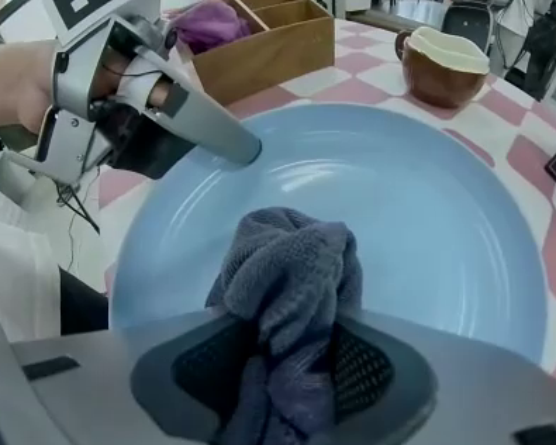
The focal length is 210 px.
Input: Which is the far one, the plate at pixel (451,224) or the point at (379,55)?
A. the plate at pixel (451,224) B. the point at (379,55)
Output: B.
